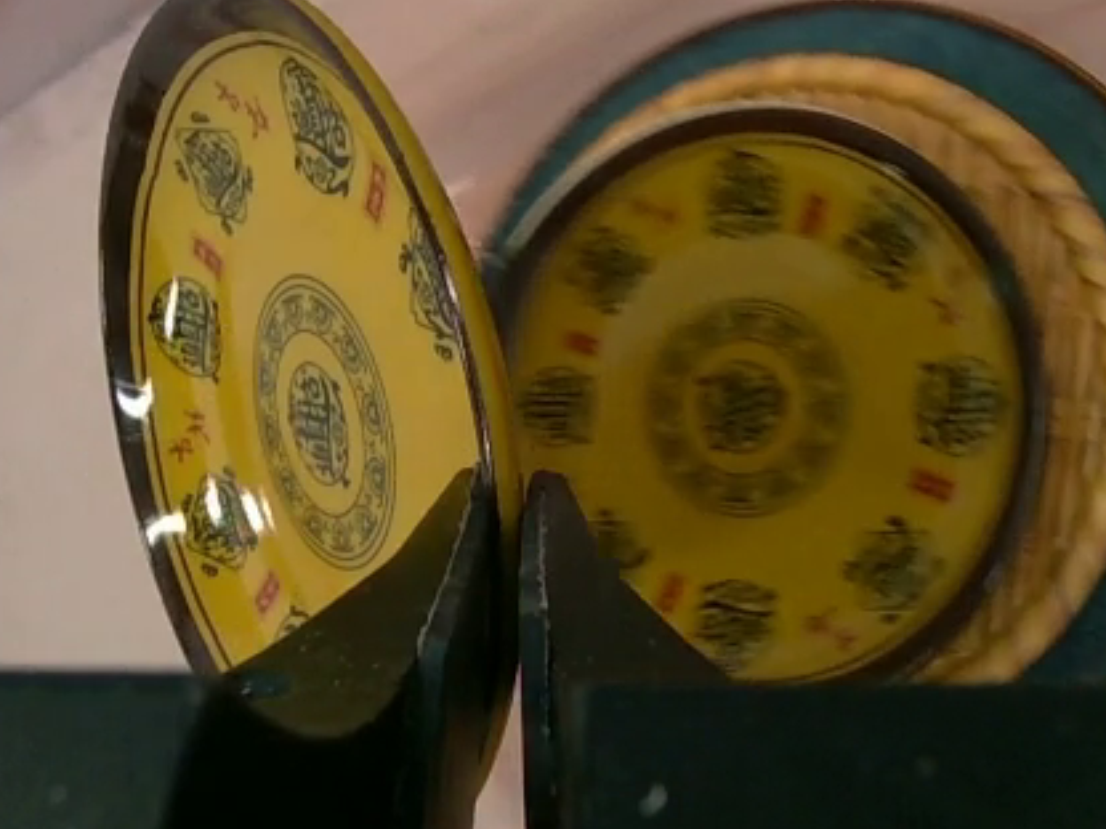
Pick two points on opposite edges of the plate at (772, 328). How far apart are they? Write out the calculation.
Real span ≈ 14.8 cm
Edges: (595, 164), (980, 594)
Apparent span = √((980 - 595)² + (594 - 164)²) = 577 px
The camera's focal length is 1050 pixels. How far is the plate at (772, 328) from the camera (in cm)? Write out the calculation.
Depth = focal length · real span / apparent span = 1050 · 14.8 / 577 = 26.9 cm
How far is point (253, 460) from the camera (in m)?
0.22
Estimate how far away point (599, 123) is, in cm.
30.5
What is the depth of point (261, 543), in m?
0.22
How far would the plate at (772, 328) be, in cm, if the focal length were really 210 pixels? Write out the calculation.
Depth = focal length · real span / apparent span = 210 · 14.8 / 577 = 5.4 cm
